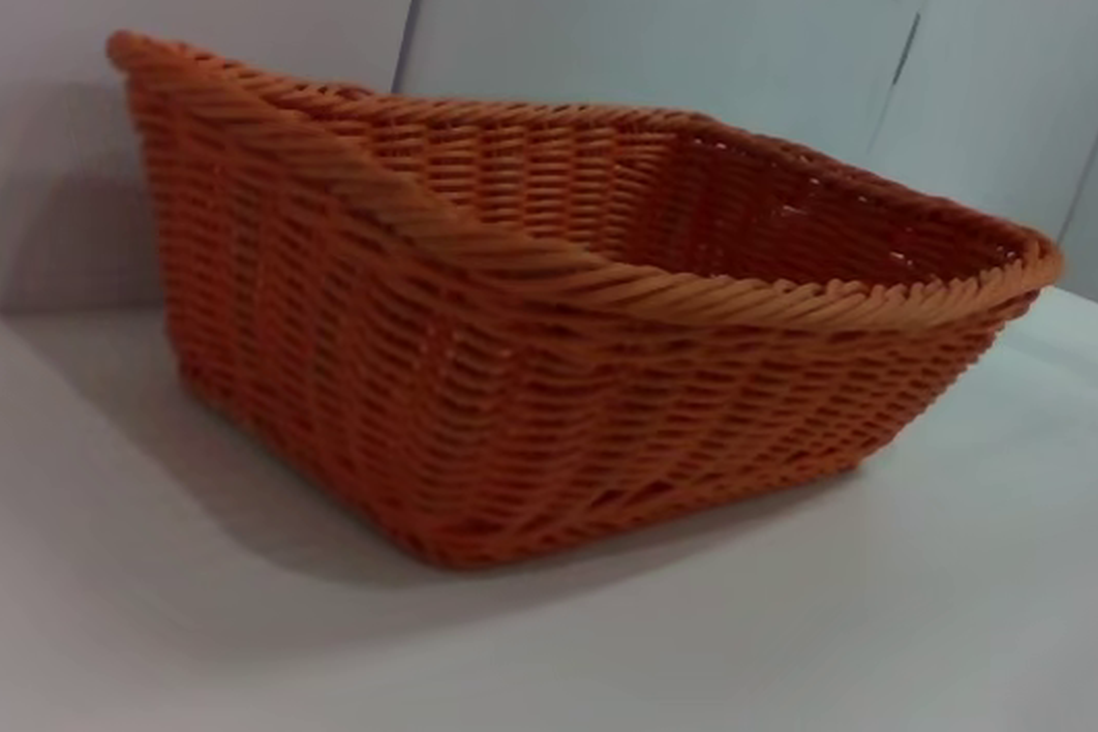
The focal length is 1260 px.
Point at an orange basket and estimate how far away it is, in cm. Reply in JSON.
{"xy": [555, 352], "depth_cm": 30.0}
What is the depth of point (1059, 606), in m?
0.429
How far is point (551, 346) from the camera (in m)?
0.297
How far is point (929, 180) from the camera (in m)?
0.945
